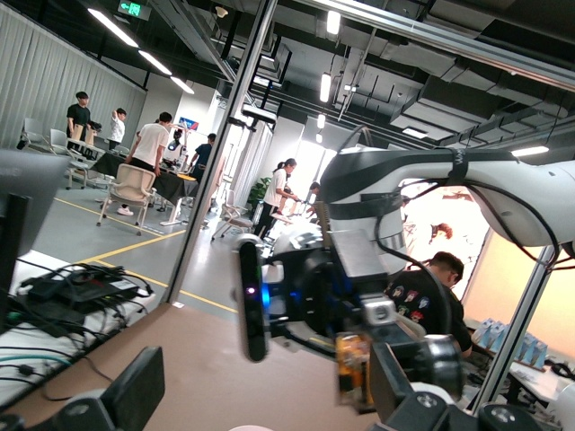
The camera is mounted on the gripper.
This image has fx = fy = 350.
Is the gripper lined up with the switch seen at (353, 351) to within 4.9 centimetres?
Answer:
Nope.
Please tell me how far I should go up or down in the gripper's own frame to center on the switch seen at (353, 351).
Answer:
Go 5.3 centimetres down.
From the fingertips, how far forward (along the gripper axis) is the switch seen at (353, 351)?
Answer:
10.8 centimetres from the fingertips.
